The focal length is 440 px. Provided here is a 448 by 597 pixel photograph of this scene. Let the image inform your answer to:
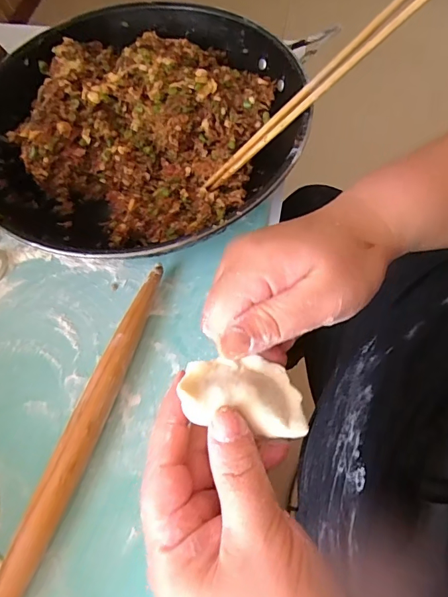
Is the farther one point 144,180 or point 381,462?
point 144,180

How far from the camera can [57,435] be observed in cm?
37.4

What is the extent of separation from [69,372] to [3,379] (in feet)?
0.18

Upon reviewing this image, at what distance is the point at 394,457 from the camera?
0.863ft

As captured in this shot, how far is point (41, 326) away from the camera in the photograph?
41.5 centimetres

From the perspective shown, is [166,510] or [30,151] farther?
[30,151]

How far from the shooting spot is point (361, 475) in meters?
0.28

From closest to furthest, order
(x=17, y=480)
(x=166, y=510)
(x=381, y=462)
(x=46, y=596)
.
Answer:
(x=166, y=510), (x=381, y=462), (x=46, y=596), (x=17, y=480)

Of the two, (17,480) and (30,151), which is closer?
(17,480)

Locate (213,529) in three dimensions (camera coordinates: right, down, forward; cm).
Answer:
(-0.4, 9.0, 17.8)

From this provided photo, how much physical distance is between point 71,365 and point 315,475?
0.22m

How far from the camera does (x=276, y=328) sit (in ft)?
0.62

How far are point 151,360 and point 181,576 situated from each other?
0.770 ft

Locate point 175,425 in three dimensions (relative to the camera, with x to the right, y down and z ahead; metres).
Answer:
(-0.020, 0.054, 0.194)

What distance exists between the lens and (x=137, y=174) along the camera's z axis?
1.481ft

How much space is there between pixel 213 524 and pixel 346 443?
0.15 m

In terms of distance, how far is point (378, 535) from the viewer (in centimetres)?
24.5

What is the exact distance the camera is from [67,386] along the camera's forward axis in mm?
389

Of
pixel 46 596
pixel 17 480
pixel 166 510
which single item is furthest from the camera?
pixel 17 480

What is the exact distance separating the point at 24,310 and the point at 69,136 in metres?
0.17

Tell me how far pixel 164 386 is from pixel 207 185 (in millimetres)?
197

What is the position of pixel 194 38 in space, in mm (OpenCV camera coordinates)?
(-32, -290, 479)

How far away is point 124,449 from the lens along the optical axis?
365 millimetres
